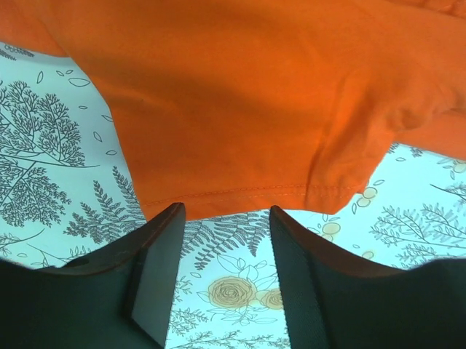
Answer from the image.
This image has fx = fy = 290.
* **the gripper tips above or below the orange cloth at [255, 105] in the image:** below
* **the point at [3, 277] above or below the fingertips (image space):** below
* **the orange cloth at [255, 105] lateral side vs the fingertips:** right
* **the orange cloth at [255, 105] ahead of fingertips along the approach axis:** 0.046 metres
